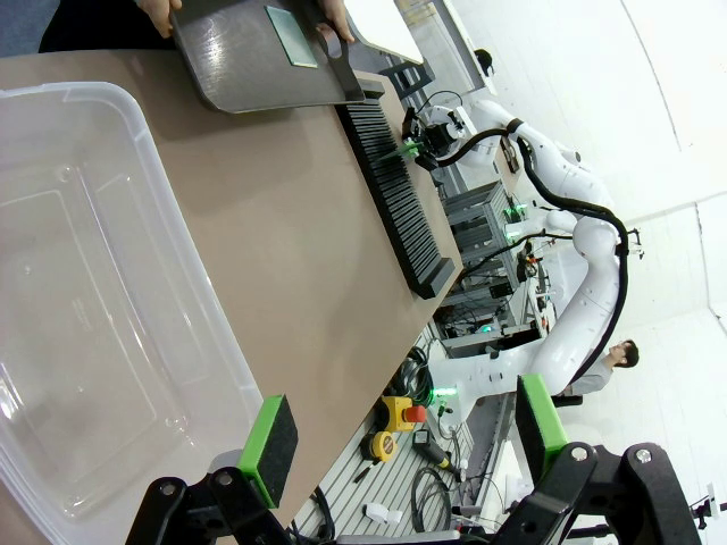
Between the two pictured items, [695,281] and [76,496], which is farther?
[695,281]

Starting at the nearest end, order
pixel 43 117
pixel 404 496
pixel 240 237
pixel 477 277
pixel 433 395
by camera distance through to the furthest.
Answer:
pixel 43 117 → pixel 240 237 → pixel 404 496 → pixel 433 395 → pixel 477 277

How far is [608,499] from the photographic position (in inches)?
3.15

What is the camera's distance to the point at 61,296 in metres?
0.285

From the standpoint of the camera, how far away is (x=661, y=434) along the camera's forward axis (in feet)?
8.377

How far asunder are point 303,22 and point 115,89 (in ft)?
1.658

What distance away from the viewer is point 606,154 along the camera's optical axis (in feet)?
11.335

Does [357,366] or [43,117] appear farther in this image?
[357,366]

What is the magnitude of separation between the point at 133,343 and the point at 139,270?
0.068m

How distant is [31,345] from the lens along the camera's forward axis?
0.251 metres

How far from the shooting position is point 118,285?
33.6cm

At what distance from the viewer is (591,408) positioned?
3258 mm

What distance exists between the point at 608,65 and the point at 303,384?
4121 mm

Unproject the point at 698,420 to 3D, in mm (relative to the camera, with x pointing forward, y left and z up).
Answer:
(2431, -2749, -1169)

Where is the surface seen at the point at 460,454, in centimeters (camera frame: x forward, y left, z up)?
(117.0, -30.0, -54.4)

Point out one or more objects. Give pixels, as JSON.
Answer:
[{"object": "clear tub", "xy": [92, 285]}]

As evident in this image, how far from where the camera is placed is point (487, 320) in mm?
3016

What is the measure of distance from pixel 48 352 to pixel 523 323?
9.822 ft
